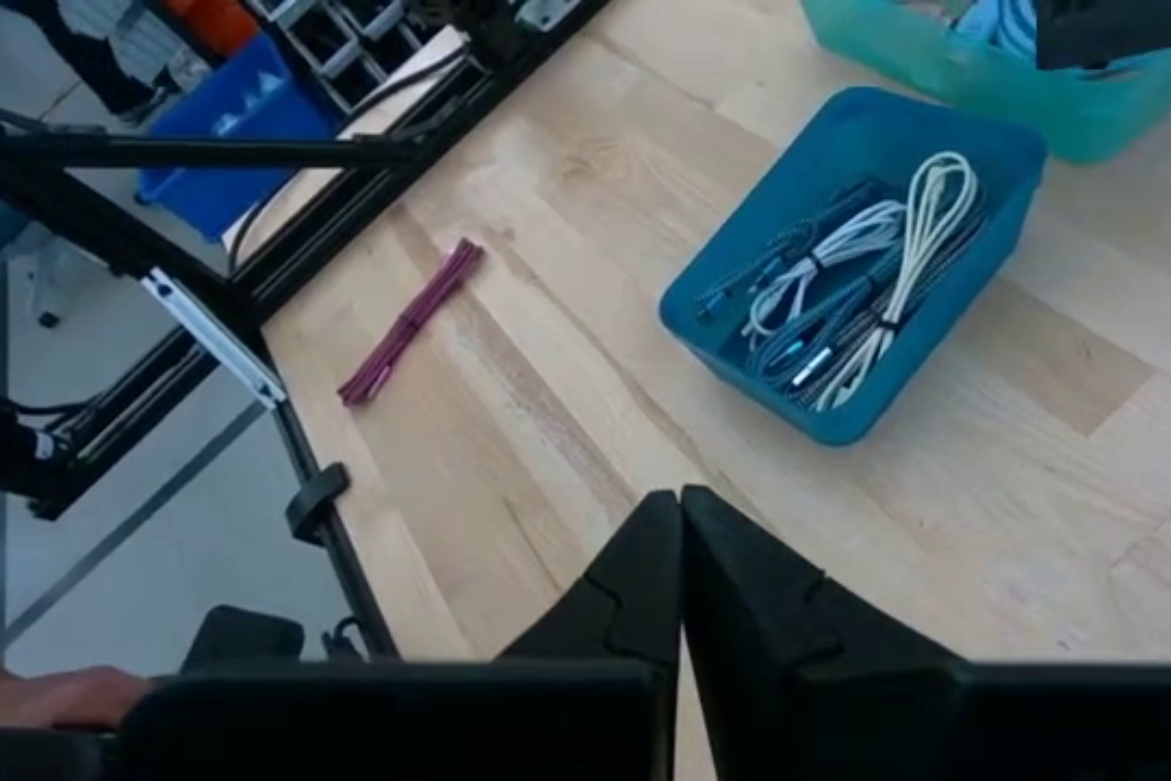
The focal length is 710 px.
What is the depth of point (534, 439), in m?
0.48
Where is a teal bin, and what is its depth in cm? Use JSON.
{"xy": [1091, 111], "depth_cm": 36.8}
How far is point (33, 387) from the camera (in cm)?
264.8
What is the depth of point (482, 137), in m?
0.67
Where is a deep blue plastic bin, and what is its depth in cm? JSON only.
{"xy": [874, 131], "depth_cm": 43.0}
